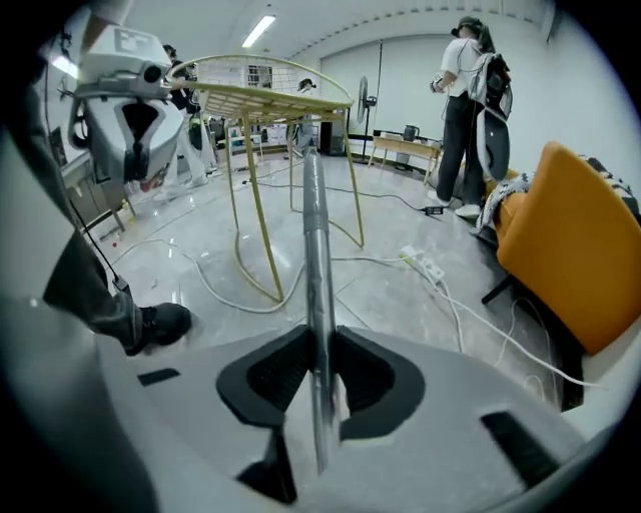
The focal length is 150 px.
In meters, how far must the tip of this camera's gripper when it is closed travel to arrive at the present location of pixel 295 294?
0.35

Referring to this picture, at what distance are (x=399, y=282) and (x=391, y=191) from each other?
42.75 inches

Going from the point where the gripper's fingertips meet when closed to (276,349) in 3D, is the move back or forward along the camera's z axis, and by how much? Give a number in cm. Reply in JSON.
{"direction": "back", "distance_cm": 3.7}

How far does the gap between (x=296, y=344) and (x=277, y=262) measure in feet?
1.59

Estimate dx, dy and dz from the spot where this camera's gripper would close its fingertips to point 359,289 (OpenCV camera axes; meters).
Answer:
(0.124, 0.064, 0.349)

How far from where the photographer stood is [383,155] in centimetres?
281.2

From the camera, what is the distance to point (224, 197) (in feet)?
3.64

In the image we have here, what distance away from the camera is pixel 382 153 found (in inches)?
110.13

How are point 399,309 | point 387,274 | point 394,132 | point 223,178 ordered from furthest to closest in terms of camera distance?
point 394,132
point 223,178
point 387,274
point 399,309

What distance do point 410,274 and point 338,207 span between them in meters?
0.59

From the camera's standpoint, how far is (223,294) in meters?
0.42

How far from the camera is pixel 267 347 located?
0.07 meters

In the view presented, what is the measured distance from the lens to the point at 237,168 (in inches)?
81.89

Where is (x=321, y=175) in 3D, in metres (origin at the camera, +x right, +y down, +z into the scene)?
(0.000, -0.071, 0.134)

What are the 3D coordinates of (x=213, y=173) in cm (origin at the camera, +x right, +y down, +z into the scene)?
(-176.4, -127.5, 203.7)

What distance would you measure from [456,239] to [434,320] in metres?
0.61

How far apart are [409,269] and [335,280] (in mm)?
290

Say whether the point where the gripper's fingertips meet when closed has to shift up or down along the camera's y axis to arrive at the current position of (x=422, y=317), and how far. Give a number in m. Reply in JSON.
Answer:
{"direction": "down", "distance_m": 0.139}

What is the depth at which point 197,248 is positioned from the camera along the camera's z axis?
0.59 meters

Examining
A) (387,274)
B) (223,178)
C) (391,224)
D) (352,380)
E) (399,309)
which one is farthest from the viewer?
(223,178)

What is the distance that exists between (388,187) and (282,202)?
1.04 metres

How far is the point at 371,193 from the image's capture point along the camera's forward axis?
1.17 m

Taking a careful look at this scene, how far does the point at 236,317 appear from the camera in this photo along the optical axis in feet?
1.22

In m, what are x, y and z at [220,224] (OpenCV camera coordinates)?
(-0.561, -0.148, 0.756)

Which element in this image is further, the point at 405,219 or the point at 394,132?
the point at 394,132

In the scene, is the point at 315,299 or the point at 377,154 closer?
the point at 315,299

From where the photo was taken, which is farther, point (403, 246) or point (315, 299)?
point (403, 246)
